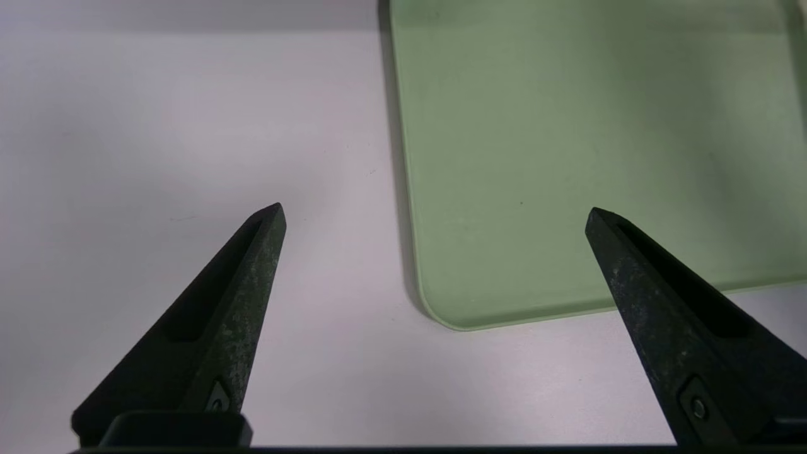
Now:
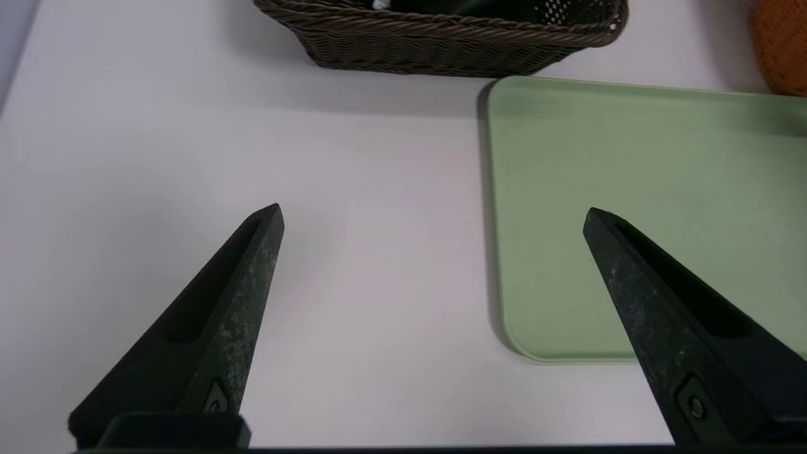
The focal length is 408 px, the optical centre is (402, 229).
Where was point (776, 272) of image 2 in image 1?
[715, 200]
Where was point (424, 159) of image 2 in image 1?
[311, 91]
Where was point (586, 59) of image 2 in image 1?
out of view
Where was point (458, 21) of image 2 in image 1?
out of view
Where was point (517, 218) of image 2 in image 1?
[432, 161]
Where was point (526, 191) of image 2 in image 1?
[442, 125]
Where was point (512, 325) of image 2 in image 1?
[428, 292]
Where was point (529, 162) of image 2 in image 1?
[445, 87]
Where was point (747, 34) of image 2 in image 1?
out of view
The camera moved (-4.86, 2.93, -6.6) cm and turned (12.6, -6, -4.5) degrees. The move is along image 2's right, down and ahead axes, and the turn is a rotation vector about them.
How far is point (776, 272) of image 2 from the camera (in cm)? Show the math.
Match in image 1: (715, 200)
Lens distortion: small
With the camera's turn undone = (715, 200) rotated by (-12.6, 6, 4.5) degrees = (793, 321)
Shift in y = 321 - 272 = 49 px
Pixels from centre = 321 - 229 = 92 px
Depth = (focal length * move down - pixels from centre * move ahead) / shift = (408 * 2.93 - 92 * (-6.6)) / 49 = (1195.44 - (-607.2)) / 49 = 1802.64 / 49 = 36.8 cm
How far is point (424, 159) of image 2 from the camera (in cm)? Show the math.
Match in image 1: (311, 91)
Lens distortion: small
With the camera's turn undone = (311, 91) rotated by (-12.6, 6, 4.5) degrees = (365, 182)
Shift in x = 365 - 424 = -59 px
Pixels from centre = 365 - 402 = -37 px
Depth = (focal length * move right - pixels from centre * move ahead) / shift = (408 * (-4.86) - (-37) * (-6.6)) / (-59) = (-1982.88 - 244.2) / (-59) = -2227.08 / (-59) = 37.7 cm
